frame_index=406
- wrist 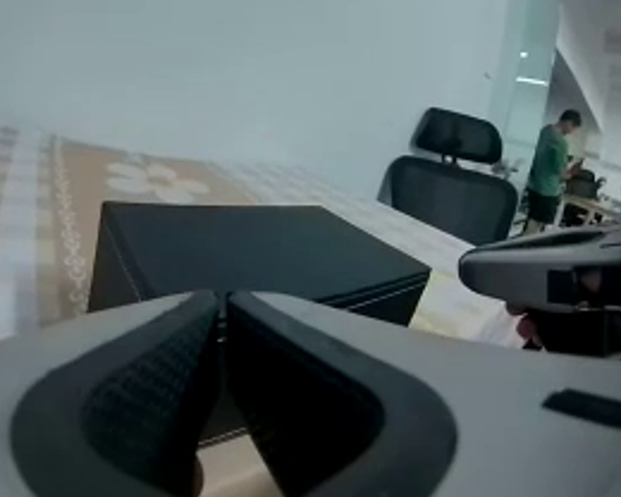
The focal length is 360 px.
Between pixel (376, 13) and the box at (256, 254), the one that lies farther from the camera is pixel (376, 13).
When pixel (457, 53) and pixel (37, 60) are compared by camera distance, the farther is pixel (457, 53).
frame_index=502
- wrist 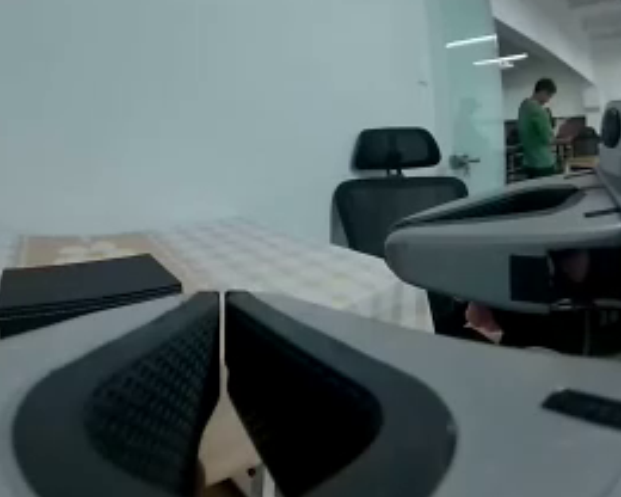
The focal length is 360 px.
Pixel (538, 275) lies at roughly 14 centimetres from the camera.
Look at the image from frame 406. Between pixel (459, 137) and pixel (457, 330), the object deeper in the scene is pixel (459, 137).
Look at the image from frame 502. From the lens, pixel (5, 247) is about 67 centimetres away.
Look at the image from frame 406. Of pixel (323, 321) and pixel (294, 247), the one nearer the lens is pixel (323, 321).
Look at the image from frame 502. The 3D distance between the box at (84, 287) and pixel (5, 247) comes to 53 centimetres.
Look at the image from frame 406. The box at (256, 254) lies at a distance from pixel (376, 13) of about 101 centimetres.
